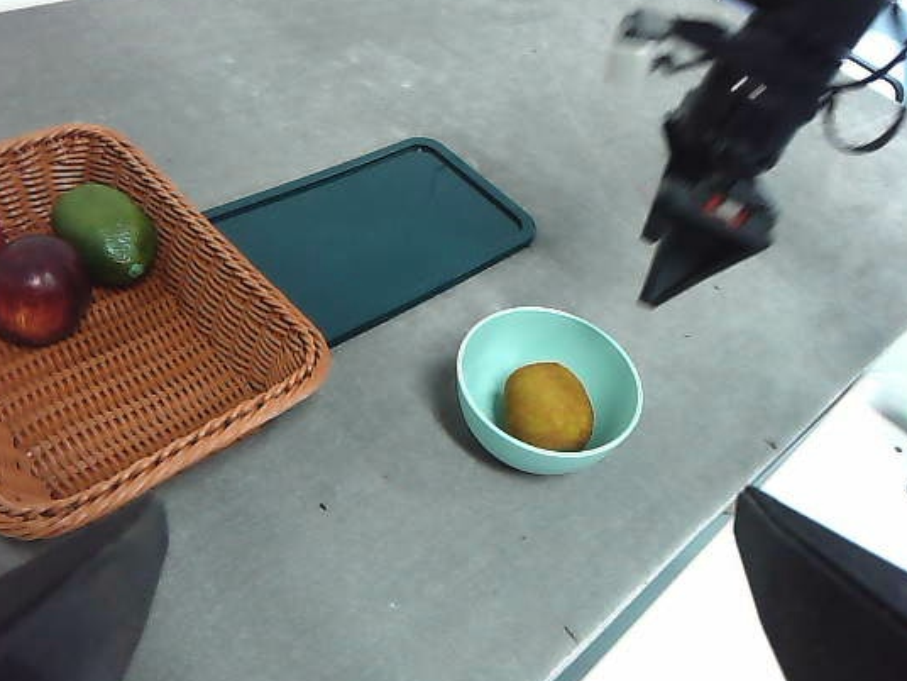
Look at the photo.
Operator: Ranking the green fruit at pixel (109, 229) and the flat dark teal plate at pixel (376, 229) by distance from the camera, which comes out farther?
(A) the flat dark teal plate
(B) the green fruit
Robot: (A)
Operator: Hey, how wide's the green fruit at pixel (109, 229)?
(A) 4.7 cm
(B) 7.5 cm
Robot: (A)
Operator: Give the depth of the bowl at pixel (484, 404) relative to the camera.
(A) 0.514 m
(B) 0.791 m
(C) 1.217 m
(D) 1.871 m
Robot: (A)
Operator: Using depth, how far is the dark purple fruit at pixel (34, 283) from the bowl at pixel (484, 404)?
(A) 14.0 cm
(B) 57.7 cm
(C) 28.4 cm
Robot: (C)
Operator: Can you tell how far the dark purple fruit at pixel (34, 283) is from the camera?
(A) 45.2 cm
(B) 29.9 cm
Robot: (A)
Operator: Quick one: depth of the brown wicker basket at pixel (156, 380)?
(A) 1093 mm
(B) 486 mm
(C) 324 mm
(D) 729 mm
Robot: (B)
